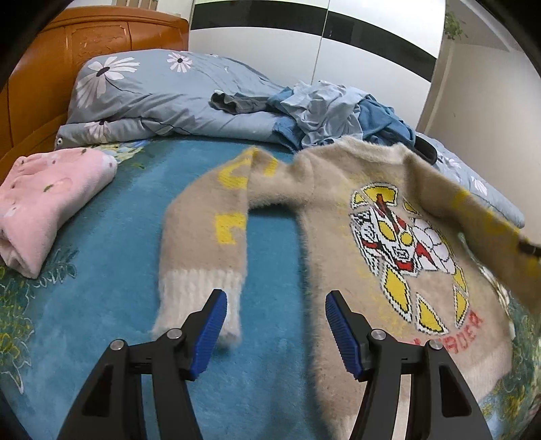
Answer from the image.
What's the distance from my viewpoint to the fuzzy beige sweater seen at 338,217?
around 23.3 centimeters
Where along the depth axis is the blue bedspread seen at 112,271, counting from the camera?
around 16.0 centimeters
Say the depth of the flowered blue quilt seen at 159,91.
around 37.9 centimeters
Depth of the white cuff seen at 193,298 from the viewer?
around 13.8 centimeters
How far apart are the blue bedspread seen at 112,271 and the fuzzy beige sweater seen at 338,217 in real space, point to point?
around 25.5 centimeters
